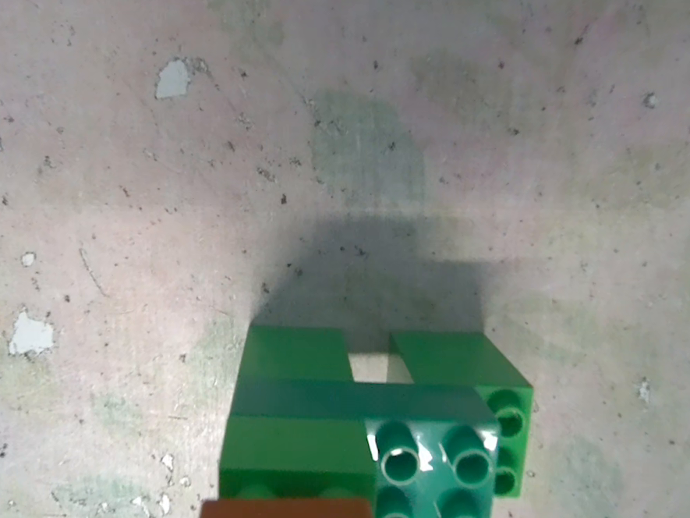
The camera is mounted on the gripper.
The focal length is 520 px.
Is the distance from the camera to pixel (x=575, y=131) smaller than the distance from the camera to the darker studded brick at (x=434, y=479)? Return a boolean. False
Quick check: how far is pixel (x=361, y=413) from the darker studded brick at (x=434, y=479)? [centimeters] 2.5cm
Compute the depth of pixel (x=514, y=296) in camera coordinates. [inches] 7.2in
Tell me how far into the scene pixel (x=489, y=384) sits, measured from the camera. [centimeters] 15.4cm
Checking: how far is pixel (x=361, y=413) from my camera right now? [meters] 0.129m
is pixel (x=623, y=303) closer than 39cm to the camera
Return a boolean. True
